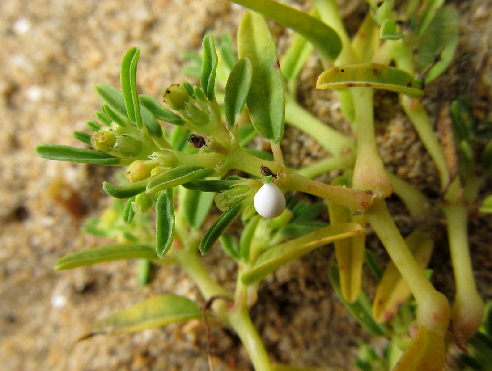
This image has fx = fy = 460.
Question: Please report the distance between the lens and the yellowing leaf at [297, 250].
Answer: 3.2 cm

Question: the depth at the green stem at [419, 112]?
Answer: 3.9 cm

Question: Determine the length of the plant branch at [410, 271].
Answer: 1.0 cm

